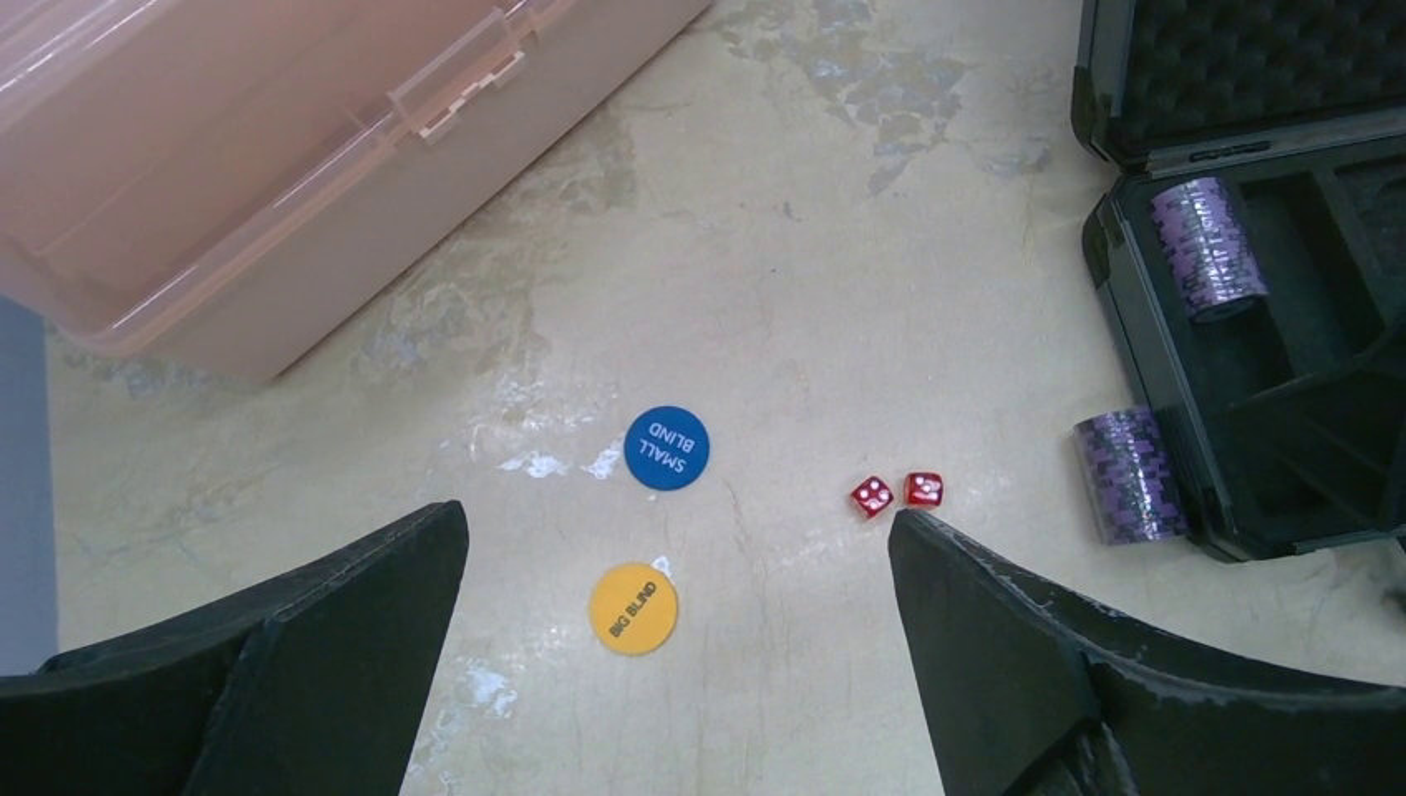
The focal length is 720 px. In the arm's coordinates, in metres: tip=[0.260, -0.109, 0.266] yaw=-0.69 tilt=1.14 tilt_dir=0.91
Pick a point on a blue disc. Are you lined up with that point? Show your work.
Blue disc: at (665, 438)
Where the gripper would land, going straight down: (726, 586)
Gap right in the picture ≈ -0.034 m
Gap up in the picture ≈ 0.082 m
Picture right, in the arm's axes = (cos(yaw), sin(yaw)) = (cos(-0.69), sin(-0.69)) = (0.771, -0.637)
Picture up, in the arm's axes = (-sin(yaw), cos(yaw)) = (0.637, 0.771)
Move = gap right × picture right + gap up × picture up = -0.034 × (0.771, -0.637) + 0.082 × (0.637, 0.771) = (0.026, 0.085) m
Target = tip + move = (0.260, -0.109) + (0.026, 0.085) = (0.286, -0.024) m
Distance to move = √(0.026² + 0.085²) = 0.089 m
Lined up (within 0.02 m)? 0.089 ≥ 0.02, so no
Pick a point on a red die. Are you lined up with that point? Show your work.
Red die: at (871, 496)
Where the gripper would land, going straight down: (726, 586)
Gap right in the picture ≈ 0.079 m
Gap up in the picture ≈ 0.046 m
Picture right, in the arm's axes = (cos(yaw), sin(yaw)) = (cos(-0.69), sin(-0.69)) = (0.771, -0.637)
Picture up, in the arm's axes = (-sin(yaw), cos(yaw)) = (0.637, 0.771)
Move = gap right × picture right + gap up × picture up = 0.079 × (0.771, -0.637) + 0.046 × (0.637, 0.771) = (0.090, -0.015) m
Target = tip + move = (0.260, -0.109) + (0.090, -0.015) = (0.350, -0.124) m
Distance to move = √(0.090² + (-0.015)²) = 0.091 m
Lined up (within 0.02 m)? 0.091 ≥ 0.02, so no
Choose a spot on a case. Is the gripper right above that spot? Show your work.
Case: at (1242, 92)
Where the gripper would land, going straight down: (726, 586)
Gap right in the picture ≈ 0.290 m
Gap up in the picture ≈ 0.260 m
Picture right, in the arm's axes = (cos(yaw), sin(yaw)) = (cos(-0.69), sin(-0.69)) = (0.771, -0.637)
Picture up, in the arm's axes = (-sin(yaw), cos(yaw)) = (0.637, 0.771)
Move = gap right × picture right + gap up × picture up = 0.290 × (0.771, -0.637) + 0.260 × (0.637, 0.771) = (0.389, 0.016) m
Target = tip + move = (0.260, -0.109) + (0.389, 0.016) = (0.649, -0.093) m
Distance to move = √(0.389² + 0.016²) = 0.389 m
Lined up (within 0.02 m)? 0.389 ≥ 0.02, so no
